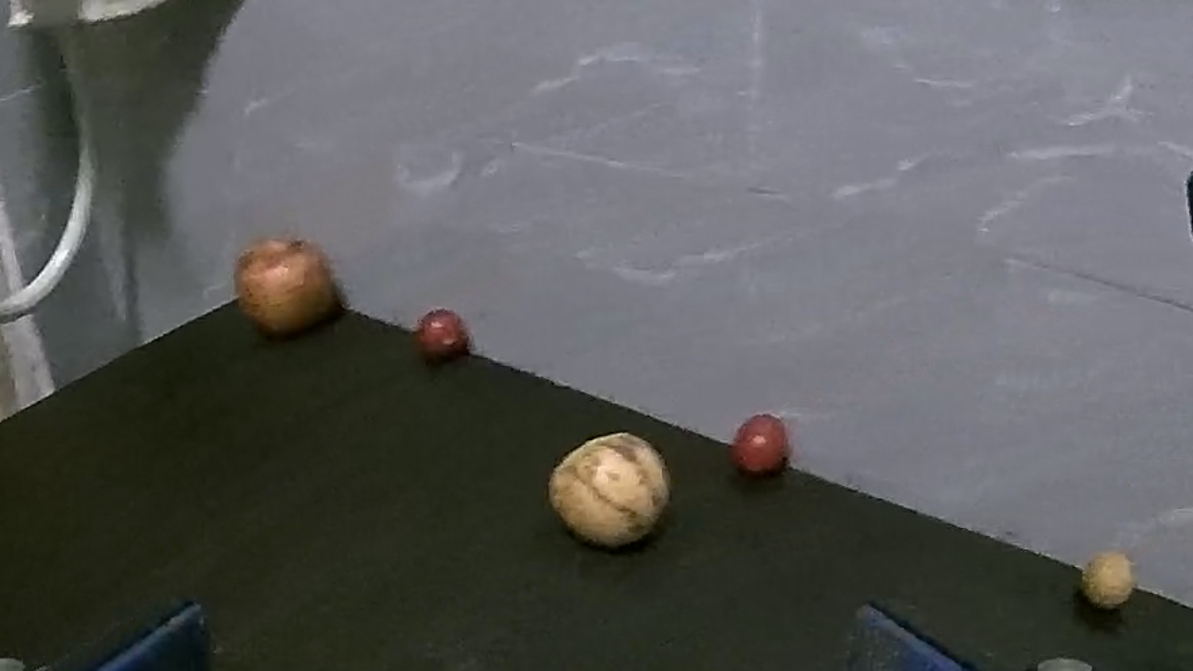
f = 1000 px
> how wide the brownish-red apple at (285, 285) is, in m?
0.066 m
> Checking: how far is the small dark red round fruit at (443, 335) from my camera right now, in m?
0.605 m
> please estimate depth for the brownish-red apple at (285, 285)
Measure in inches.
24.5 in
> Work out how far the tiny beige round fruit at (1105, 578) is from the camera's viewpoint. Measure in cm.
39.8 cm
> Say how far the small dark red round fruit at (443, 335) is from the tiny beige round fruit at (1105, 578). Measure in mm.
395 mm
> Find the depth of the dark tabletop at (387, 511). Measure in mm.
492 mm
